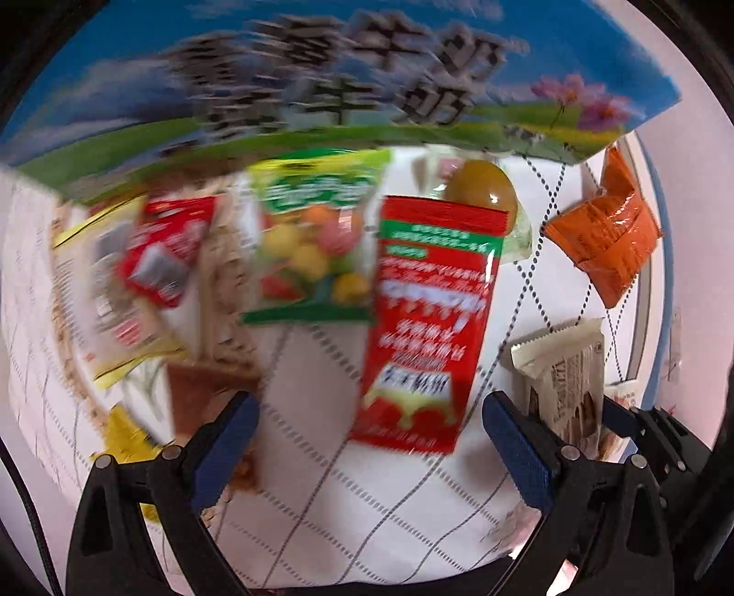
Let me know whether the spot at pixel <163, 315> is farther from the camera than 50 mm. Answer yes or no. Yes
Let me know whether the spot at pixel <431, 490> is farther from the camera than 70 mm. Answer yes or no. Yes
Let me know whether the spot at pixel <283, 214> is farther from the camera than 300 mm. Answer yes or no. No
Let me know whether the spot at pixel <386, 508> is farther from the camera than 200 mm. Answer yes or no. No
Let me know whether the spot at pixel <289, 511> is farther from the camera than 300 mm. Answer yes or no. No
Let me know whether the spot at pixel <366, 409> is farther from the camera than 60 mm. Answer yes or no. Yes
